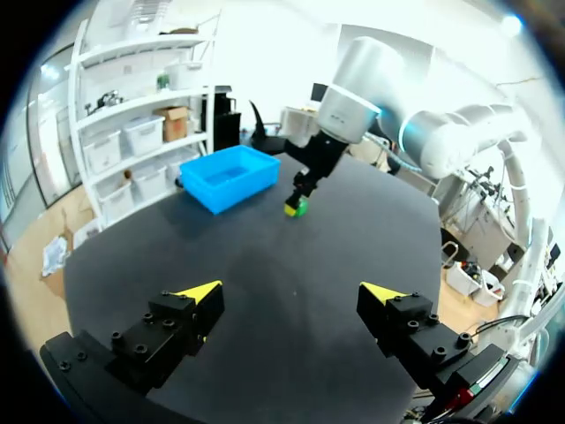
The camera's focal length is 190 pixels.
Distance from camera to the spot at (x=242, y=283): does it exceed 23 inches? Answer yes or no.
No
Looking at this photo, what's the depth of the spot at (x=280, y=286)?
Roughly 28.7 centimetres
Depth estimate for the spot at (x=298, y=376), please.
Roughly 17.8 centimetres
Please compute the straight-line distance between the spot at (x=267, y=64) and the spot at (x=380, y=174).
Roughly 234.4 centimetres
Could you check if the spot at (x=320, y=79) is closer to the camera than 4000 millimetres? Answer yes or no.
Yes
